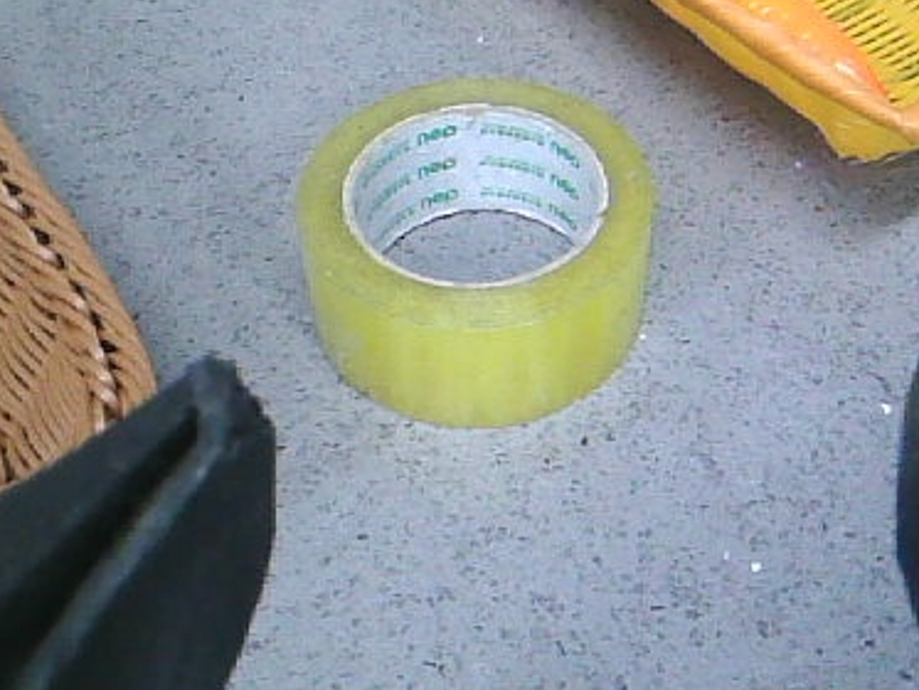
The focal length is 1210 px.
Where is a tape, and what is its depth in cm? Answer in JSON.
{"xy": [449, 353], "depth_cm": 34.5}
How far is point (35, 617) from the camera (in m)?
0.07
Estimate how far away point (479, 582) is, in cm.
33.3
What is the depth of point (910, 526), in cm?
10.7
